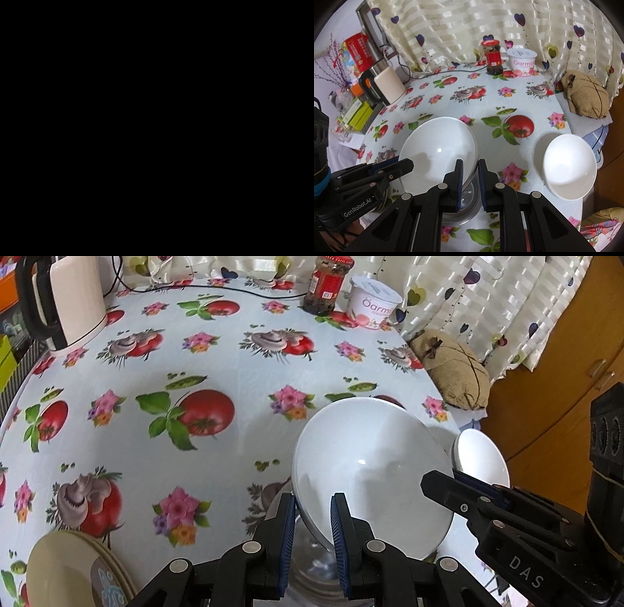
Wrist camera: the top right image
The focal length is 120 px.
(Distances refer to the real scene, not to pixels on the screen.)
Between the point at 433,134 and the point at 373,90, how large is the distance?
0.473m

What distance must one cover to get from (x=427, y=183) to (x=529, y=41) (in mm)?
595

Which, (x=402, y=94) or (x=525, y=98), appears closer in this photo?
(x=525, y=98)

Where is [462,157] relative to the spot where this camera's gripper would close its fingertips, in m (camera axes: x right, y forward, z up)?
(-0.009, 0.032, 0.002)

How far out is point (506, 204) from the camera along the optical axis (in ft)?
0.193

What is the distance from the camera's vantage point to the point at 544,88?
1.011ft

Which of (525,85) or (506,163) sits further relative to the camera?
(525,85)

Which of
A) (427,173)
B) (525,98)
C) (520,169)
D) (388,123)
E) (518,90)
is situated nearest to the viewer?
(427,173)

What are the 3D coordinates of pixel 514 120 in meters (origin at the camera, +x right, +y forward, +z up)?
(0.109, 0.272, 0.028)

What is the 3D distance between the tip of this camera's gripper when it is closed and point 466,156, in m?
0.027

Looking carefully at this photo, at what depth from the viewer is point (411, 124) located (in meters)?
0.361

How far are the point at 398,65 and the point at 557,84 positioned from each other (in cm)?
92.4

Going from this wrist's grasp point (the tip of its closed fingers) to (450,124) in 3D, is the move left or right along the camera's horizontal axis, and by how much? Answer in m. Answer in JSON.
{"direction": "left", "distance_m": 0.026}

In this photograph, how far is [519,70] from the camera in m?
0.354

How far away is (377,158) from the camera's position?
0.320 meters

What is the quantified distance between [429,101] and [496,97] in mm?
238

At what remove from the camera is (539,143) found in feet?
0.725

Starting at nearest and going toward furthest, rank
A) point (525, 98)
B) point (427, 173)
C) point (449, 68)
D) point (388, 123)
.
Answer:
1. point (427, 173)
2. point (525, 98)
3. point (388, 123)
4. point (449, 68)

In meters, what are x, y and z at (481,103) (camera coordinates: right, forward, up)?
(0.036, 0.334, 0.082)

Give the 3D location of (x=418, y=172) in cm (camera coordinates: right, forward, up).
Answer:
(-7.1, 15.3, -5.8)

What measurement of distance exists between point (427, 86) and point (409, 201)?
0.530m

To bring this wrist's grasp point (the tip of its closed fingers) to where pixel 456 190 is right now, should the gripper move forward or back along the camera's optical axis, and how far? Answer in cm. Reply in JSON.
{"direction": "back", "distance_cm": 5.4}

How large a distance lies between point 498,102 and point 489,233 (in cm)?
31.5

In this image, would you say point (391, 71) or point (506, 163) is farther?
point (391, 71)

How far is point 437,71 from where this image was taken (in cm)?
57.6

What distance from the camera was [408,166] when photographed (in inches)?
5.30

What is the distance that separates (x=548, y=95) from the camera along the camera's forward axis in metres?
0.288
